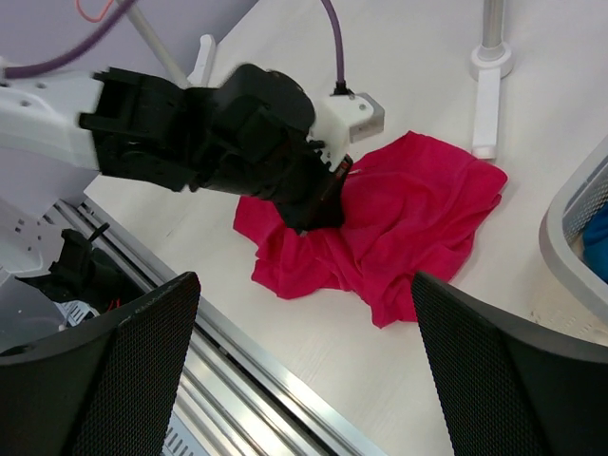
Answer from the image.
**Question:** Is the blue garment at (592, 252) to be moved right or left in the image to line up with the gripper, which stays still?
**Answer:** left

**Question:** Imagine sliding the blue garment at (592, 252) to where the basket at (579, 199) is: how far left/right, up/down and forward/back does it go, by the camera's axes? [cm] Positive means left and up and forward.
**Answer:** (7.6, 4.3, -8.7)

